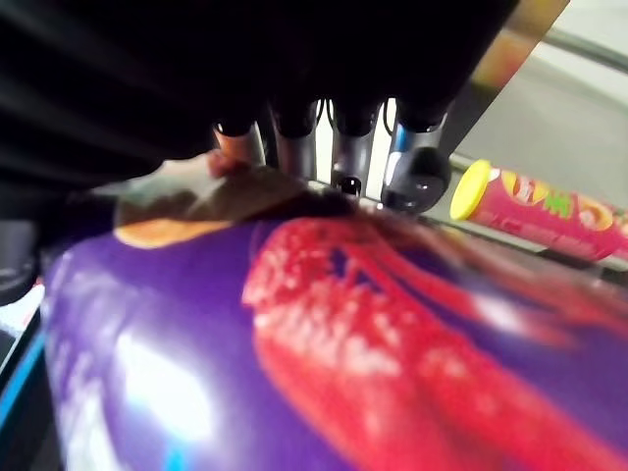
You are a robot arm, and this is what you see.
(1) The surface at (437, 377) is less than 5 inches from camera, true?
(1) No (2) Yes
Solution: (2)
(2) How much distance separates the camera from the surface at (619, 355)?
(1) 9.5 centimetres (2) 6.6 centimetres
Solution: (2)
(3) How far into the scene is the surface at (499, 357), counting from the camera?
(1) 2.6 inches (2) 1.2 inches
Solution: (1)
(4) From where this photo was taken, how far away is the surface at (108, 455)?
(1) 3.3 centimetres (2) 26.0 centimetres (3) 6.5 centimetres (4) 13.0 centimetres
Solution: (3)
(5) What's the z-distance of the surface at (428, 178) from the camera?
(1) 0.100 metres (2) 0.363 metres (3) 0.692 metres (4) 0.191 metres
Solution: (1)
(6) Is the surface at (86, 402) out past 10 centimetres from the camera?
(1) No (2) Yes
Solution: (1)
